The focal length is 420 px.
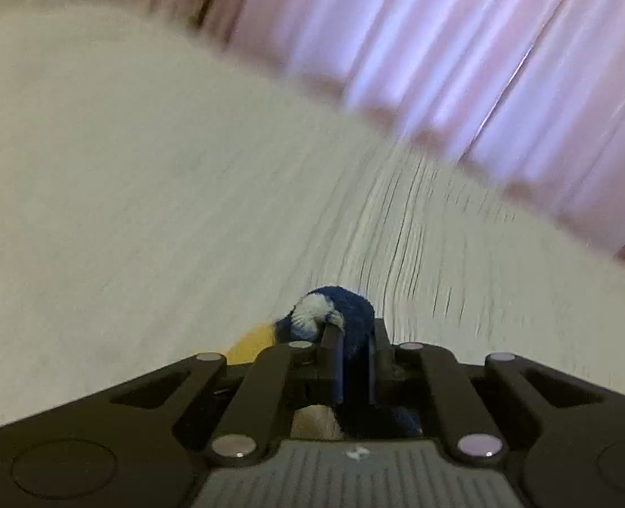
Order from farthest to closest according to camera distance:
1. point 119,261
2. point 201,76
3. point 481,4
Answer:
1. point 481,4
2. point 201,76
3. point 119,261

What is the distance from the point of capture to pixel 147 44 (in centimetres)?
72.4

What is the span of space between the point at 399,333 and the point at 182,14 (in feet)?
3.587

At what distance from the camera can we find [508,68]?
44.76 inches

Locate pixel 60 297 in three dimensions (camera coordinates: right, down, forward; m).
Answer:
(-0.206, 0.037, 0.302)

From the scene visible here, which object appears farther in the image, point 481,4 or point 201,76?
point 481,4

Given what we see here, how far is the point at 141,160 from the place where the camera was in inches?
18.31

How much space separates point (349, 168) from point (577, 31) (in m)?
0.993

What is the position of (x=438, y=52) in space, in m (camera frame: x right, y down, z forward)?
(0.382, -0.626, 1.175)

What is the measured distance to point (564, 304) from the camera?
614 mm

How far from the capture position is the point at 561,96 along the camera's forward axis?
1.122m

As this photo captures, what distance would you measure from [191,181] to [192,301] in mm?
174

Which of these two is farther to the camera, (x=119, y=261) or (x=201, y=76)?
(x=201, y=76)

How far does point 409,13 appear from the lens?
1133mm

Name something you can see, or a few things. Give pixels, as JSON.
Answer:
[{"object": "yellow cuff", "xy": [252, 342]}]

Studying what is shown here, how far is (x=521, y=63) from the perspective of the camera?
1119mm

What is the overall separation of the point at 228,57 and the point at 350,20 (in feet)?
1.903

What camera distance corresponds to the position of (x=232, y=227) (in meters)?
0.451
